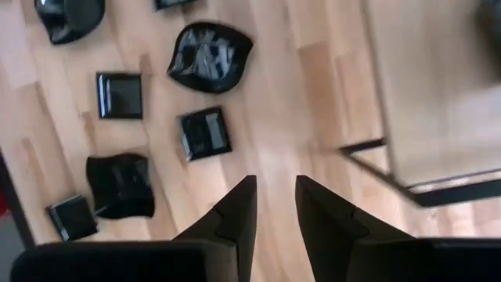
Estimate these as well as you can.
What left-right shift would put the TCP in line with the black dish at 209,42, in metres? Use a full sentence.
Measured sideways from the fingers, the position of the black dish at 209,42 is 0.065 metres left.

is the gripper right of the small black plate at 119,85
Yes.

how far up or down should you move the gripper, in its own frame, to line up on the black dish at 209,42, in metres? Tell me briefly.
The gripper should go 0.059 metres up.

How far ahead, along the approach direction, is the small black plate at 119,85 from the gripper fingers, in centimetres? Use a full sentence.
In the gripper's forward direction, the gap from the tips to the small black plate at 119,85 measures 24.2 centimetres.

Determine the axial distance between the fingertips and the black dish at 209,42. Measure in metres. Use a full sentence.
Measured along the approach axis, the fingertips are short of the black dish at 209,42 by 0.225 metres.

